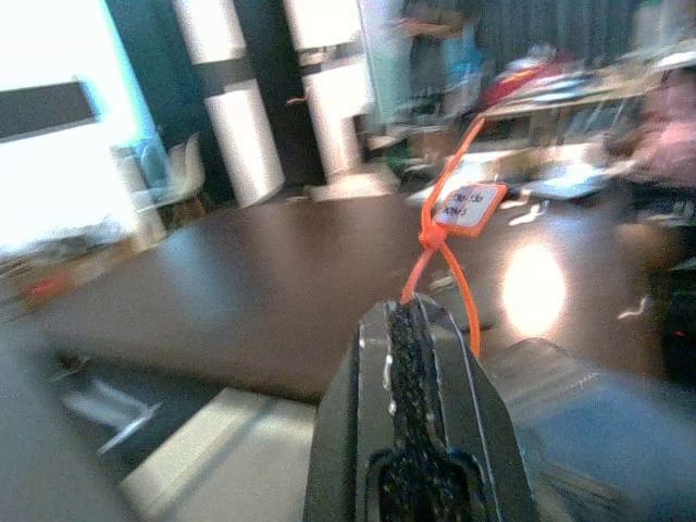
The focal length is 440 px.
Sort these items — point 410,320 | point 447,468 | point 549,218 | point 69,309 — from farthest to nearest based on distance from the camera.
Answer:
point 69,309, point 549,218, point 410,320, point 447,468

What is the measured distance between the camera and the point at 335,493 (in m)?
0.06

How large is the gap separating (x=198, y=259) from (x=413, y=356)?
82.2 cm

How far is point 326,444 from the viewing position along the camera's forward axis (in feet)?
0.23

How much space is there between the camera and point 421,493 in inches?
2.46

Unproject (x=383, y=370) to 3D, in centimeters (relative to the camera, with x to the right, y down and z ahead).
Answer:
(0.6, 2.0, 8.0)

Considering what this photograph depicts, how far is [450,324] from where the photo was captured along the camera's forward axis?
0.283 feet

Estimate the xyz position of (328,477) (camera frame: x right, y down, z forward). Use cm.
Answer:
(-0.3, 3.3, 6.6)

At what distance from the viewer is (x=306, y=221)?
34.75 inches

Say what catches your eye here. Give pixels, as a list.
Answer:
- orange cord (433, 235)

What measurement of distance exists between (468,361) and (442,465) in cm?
2.0

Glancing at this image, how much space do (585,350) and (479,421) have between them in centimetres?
35.6

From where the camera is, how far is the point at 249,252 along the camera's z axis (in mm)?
817

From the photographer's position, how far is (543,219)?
627 millimetres

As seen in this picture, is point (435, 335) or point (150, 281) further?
point (150, 281)

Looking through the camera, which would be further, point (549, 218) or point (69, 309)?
point (69, 309)

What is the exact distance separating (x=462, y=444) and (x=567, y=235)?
0.58 metres

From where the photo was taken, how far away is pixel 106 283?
855 millimetres
